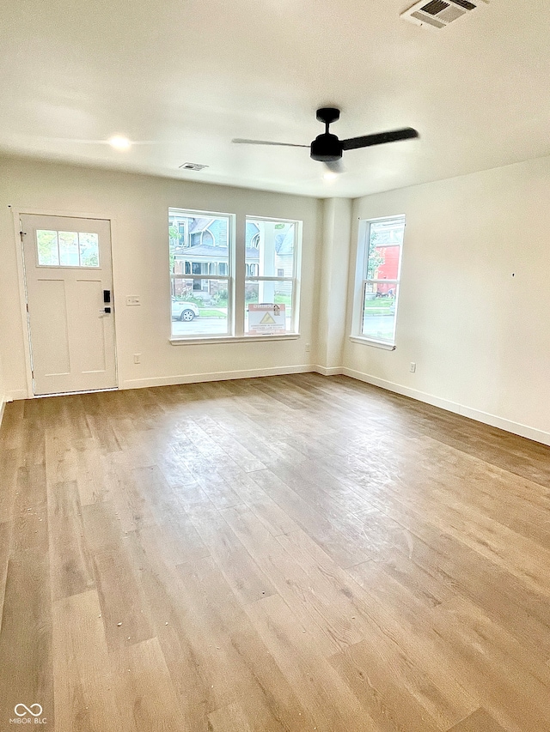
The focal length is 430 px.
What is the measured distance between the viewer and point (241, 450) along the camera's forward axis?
3576 millimetres

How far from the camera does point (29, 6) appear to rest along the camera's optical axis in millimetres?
1810

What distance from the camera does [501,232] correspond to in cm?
413

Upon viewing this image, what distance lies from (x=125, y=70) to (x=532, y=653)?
3.38 metres

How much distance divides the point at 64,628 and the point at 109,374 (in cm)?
371

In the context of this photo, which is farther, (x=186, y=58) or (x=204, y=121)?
(x=204, y=121)

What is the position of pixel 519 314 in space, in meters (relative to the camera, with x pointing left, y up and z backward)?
(-2.30, 0.49, -4.02)

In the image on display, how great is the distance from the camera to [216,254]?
5609mm

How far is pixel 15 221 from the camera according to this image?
174 inches

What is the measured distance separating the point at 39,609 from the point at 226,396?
3.37 metres

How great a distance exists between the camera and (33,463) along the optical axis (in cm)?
322

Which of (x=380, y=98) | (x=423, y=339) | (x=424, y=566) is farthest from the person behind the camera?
(x=423, y=339)

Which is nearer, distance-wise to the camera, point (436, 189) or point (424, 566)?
point (424, 566)

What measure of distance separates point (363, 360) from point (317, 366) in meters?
0.76

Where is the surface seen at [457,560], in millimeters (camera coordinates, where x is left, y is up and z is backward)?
(-958, -1023, -2240)

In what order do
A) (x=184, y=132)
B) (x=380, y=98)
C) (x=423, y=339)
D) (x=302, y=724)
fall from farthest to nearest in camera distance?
(x=423, y=339)
(x=184, y=132)
(x=380, y=98)
(x=302, y=724)

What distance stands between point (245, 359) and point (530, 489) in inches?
152

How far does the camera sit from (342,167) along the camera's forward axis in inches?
129

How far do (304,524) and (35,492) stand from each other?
5.85ft

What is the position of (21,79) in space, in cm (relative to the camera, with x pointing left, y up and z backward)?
(146, 166, -247)

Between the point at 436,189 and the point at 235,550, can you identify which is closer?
the point at 235,550

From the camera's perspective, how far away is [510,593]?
6.61ft

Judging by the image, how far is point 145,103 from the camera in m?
2.78
